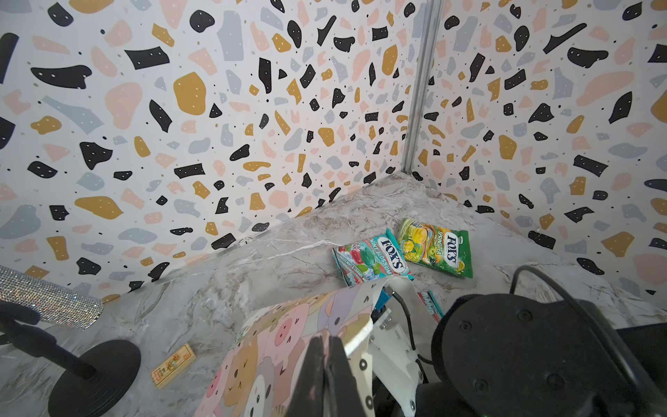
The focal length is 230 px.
Prompt: What's the z-distance of pixel (x=182, y=253) from the camera?
Response: about 55.7 cm

Prompt: Please tell me the depth of pixel (x=297, y=65) as seen from the camera.
Response: about 50.4 cm

Prompt: Which object has the greater depth, pixel (x=373, y=346) or pixel (x=586, y=281)?
Response: pixel (x=586, y=281)

